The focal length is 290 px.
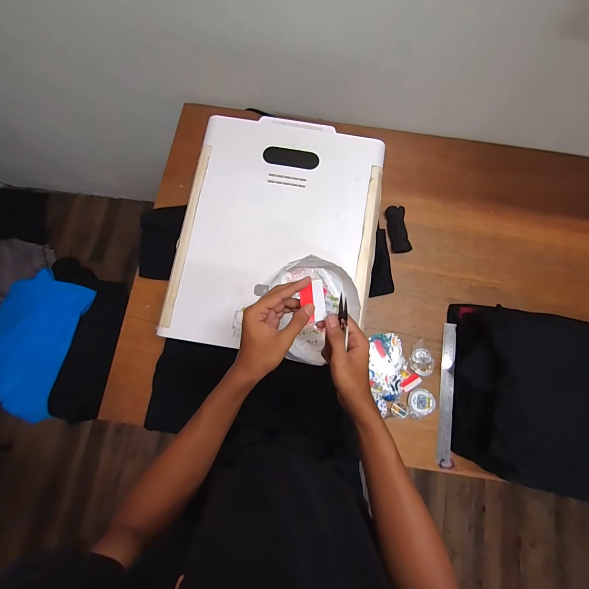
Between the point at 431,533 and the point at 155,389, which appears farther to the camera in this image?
the point at 155,389

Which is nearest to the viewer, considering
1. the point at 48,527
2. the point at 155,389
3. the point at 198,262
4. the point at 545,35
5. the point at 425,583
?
the point at 425,583

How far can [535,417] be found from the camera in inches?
22.89

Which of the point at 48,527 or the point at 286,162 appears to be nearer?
the point at 286,162

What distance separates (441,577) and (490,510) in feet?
4.727

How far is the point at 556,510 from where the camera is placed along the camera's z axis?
1.367m

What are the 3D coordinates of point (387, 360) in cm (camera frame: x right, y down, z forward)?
(23.0, 16.4, 72.8)

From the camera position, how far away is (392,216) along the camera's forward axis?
0.787m

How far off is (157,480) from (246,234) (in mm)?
457

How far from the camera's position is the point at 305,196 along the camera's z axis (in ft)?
2.079

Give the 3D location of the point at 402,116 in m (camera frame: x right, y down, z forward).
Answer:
(0.397, -0.654, 1.079)

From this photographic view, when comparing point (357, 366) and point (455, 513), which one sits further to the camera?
point (455, 513)

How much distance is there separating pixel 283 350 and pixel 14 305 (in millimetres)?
939

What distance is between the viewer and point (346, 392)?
1.304 feet

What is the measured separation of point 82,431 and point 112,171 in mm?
1367

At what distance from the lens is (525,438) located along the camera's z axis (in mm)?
576

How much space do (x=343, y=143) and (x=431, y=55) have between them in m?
0.621

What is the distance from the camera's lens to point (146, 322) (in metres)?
0.742

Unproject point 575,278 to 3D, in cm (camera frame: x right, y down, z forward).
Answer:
(76.3, -4.3, 79.6)

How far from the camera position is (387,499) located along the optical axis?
0.371 metres

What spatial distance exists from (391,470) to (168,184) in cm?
84.3

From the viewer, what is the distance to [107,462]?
1.386 meters

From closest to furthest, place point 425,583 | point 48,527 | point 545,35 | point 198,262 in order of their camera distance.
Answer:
point 425,583
point 198,262
point 545,35
point 48,527
